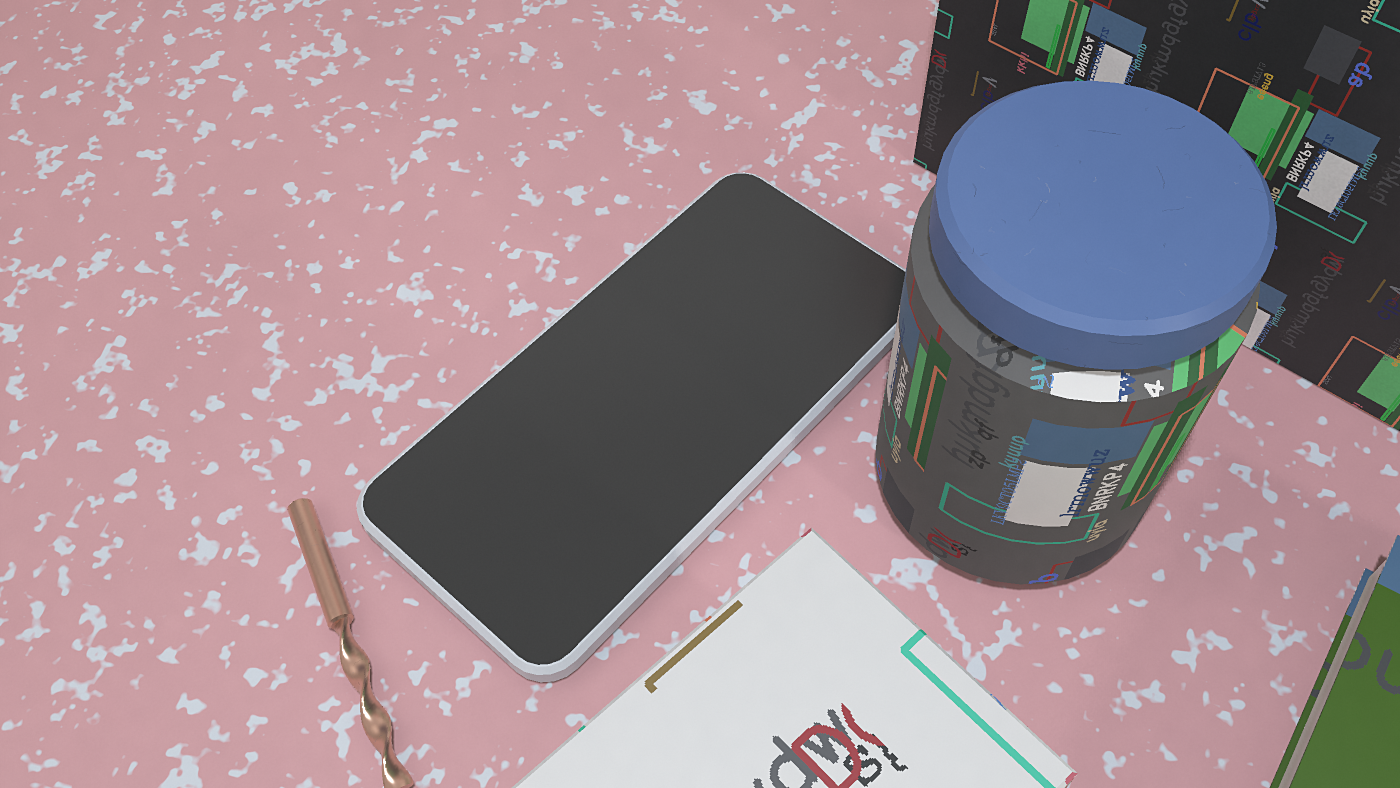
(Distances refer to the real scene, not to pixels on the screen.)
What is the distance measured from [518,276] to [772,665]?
18.1cm

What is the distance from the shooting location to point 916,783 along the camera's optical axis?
0.733ft

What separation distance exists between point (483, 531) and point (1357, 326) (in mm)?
229

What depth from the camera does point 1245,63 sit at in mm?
297

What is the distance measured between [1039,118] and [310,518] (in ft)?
0.67

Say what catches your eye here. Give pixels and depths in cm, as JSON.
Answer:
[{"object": "phone", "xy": [635, 423], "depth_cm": 34.2}, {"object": "jar", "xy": [1065, 323], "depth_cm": 23.4}]

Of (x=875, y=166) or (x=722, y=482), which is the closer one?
(x=722, y=482)

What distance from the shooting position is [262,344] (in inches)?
14.56

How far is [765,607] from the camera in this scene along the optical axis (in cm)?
24.2

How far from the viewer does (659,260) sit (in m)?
0.37

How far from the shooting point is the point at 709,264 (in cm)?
37.1

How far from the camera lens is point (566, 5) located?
44.4cm

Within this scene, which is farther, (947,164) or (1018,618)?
(1018,618)

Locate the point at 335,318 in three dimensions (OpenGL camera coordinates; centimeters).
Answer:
(-10.6, 2.2, -37.4)

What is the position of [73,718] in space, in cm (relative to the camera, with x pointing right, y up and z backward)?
(-15.2, -7.9, -31.2)

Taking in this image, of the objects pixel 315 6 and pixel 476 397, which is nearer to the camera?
pixel 476 397

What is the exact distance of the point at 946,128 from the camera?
379mm

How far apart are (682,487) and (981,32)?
0.14 metres
